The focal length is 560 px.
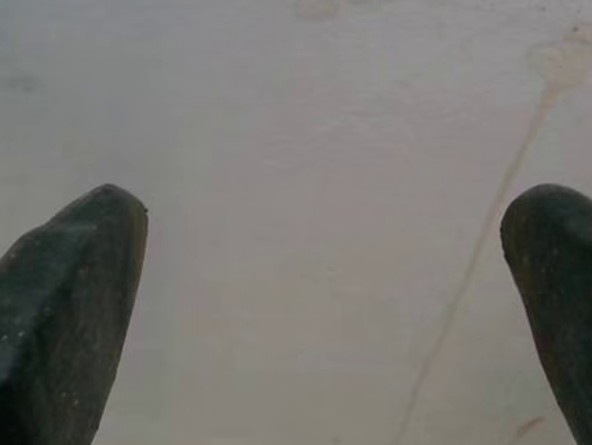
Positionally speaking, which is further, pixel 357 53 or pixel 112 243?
pixel 357 53

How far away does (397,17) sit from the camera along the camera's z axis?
46.3 centimetres

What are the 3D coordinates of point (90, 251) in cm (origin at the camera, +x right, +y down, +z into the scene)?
(-2.7, 0.4, 7.4)

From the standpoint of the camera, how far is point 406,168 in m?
0.552

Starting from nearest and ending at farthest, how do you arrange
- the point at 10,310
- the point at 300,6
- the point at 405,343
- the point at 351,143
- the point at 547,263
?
the point at 10,310 → the point at 547,263 → the point at 300,6 → the point at 351,143 → the point at 405,343

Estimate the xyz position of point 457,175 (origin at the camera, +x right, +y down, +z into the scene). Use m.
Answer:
(0.161, -0.048, 0.556)

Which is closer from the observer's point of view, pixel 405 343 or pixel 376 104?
pixel 376 104

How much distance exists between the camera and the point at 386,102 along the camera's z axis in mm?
510

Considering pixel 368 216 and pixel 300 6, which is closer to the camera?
pixel 300 6

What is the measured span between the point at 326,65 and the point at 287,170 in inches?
4.53

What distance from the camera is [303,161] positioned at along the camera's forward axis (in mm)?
549

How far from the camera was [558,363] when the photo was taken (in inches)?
3.37

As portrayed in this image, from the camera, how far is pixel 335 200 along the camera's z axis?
1.890ft

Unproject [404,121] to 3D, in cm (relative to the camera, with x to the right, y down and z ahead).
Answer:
(10.2, -9.6, 52.1)

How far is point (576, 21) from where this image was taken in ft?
1.522

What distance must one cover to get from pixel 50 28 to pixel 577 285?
0.497 meters

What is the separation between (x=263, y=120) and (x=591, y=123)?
309 mm

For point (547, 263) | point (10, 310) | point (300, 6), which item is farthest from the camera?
point (300, 6)

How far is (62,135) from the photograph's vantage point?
1.755 ft

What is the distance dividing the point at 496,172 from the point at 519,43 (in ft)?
0.433

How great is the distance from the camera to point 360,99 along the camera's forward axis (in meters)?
0.508

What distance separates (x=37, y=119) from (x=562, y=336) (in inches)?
21.17

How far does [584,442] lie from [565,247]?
0.027 meters
